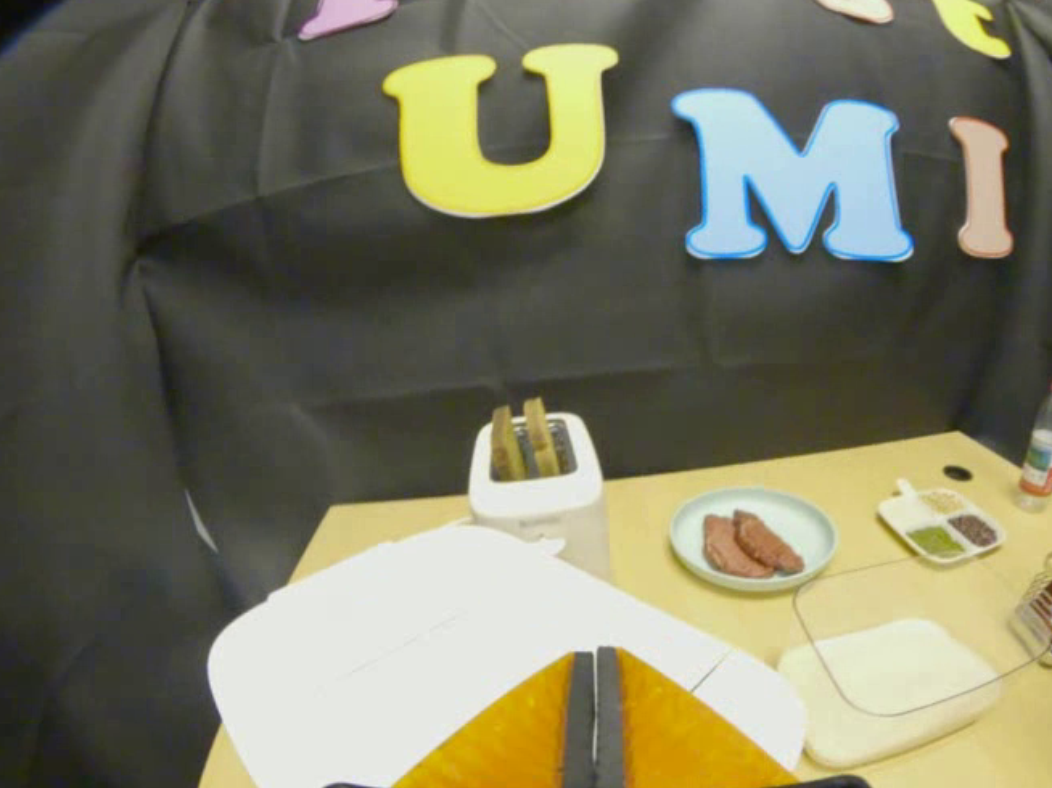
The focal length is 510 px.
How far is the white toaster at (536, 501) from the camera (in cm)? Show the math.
Real size ≈ 13.2 cm
Edge pixels: (469, 508), (602, 495)
Size in the image = √((602 − 469)² + (508 − 495)²) = 134 px
Distance from the camera = focal length × real size / size in the image = 510 × 13.2 / 134 = 50.2 cm
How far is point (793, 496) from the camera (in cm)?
70.2
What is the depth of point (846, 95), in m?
0.56
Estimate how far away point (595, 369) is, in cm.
77.9
